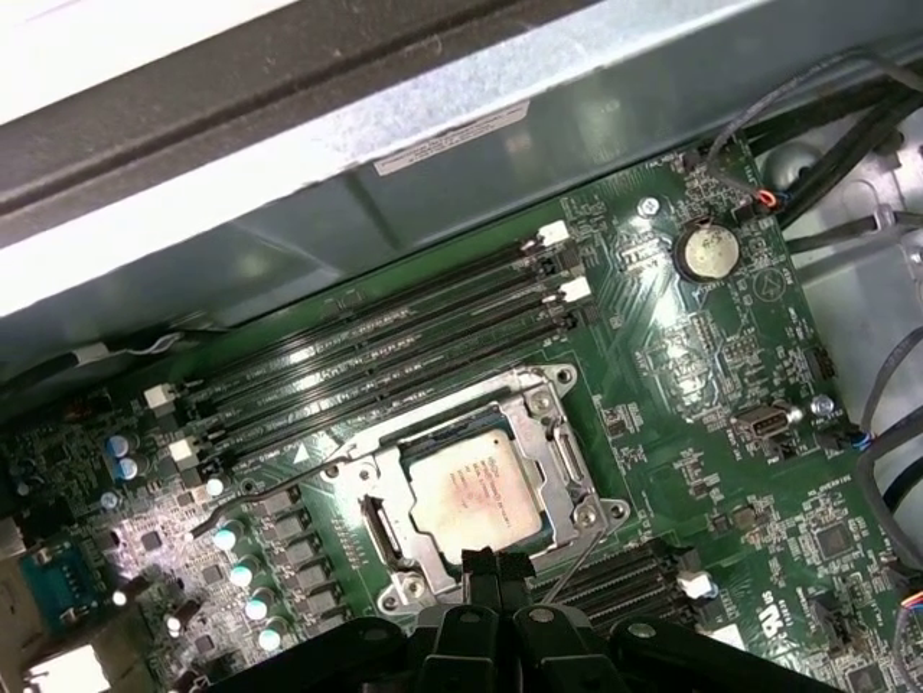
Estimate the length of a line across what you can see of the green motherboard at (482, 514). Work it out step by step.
Actual size: about 27.7 cm
Opposite edges: (146, 618), (838, 405)
Size in the image = sqrt((838 - 146)^2 + (618 - 405)^2) = 724 px
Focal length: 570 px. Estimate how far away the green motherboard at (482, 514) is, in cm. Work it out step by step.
Depth = focal length * actual size / size in the image = 570 * 27.7 / 724 = 21.8 cm
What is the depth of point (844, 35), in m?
0.150
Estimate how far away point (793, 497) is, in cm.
21.9
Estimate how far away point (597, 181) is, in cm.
21.0
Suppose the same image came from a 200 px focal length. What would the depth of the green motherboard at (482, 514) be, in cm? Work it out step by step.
Depth = focal length * actual size / size in the image = 200 * 27.7 / 724 = 7.7 cm
